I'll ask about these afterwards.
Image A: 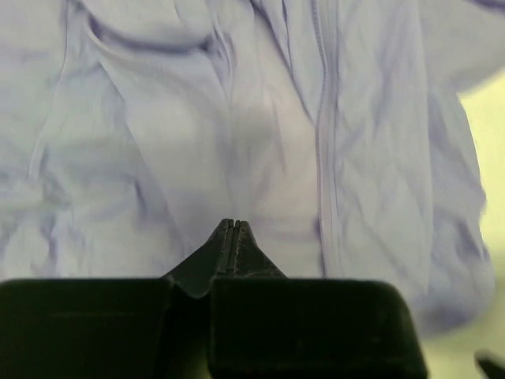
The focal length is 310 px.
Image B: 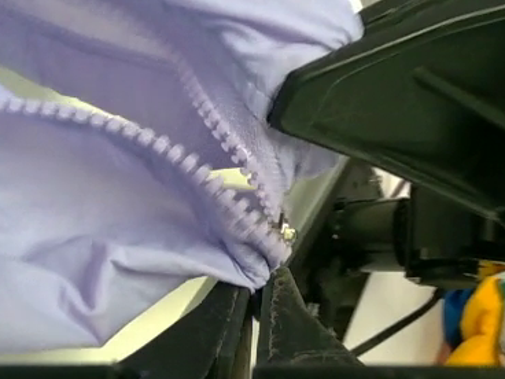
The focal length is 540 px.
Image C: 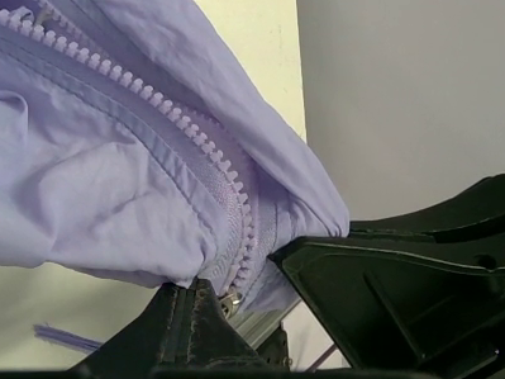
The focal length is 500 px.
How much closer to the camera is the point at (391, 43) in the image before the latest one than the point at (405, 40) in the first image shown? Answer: 13.6 cm
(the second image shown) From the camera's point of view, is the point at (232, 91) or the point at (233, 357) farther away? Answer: The point at (232, 91)
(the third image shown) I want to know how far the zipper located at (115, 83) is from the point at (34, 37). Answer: 2.5 cm
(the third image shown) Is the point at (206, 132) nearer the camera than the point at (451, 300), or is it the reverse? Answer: The point at (206, 132)
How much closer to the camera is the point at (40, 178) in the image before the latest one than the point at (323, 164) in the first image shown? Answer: 12.3 cm
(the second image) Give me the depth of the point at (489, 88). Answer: 13.8 cm
